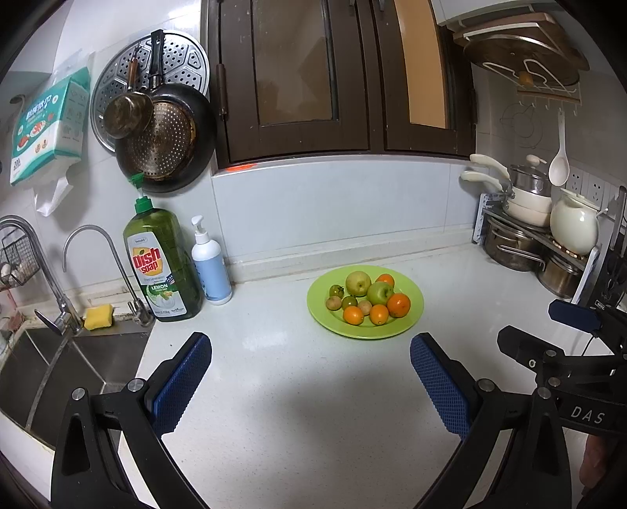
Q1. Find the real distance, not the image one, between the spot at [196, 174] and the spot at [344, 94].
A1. roughly 15.0 inches

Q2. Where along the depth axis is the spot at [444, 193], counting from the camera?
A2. roughly 22.2 inches

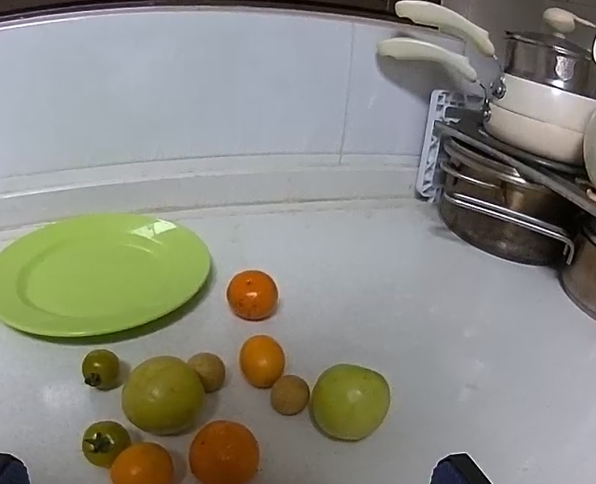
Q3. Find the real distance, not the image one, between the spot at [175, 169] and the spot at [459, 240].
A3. roughly 14.5 inches

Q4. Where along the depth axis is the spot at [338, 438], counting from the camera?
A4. roughly 11.8 inches

